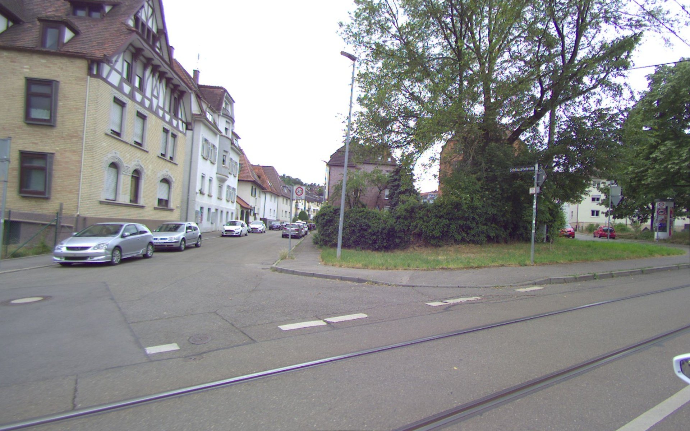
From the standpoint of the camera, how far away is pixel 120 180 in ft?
61.9

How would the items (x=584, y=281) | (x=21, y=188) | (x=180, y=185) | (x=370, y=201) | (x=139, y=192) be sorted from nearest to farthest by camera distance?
(x=584, y=281) → (x=21, y=188) → (x=139, y=192) → (x=180, y=185) → (x=370, y=201)

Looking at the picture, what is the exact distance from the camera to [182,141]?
87.1 feet

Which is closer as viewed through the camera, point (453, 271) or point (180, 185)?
point (453, 271)

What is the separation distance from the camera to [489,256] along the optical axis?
11.7 metres

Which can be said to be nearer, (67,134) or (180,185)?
(67,134)

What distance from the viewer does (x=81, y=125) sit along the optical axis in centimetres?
1626

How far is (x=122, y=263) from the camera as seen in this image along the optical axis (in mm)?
11903

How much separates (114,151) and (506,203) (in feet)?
64.9

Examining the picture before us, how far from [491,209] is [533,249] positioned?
9.54ft

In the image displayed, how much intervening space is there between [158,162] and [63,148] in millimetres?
6904

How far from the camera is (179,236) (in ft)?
57.8

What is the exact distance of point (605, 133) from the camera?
48.7 feet

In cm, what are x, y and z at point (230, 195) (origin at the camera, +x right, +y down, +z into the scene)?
(-1399, -260, 4225)

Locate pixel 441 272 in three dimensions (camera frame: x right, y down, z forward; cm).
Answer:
(258, 145, 977)

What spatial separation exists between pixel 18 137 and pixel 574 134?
25.1m

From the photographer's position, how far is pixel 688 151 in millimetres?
28382

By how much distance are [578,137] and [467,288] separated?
12.1 meters

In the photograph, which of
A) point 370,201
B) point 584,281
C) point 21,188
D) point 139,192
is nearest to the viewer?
point 584,281

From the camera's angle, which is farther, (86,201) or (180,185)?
(180,185)

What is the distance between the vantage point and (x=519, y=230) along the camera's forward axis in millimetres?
19121

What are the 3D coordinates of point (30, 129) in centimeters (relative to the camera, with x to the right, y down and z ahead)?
(-1440, -387, 1604)

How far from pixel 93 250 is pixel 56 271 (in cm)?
142
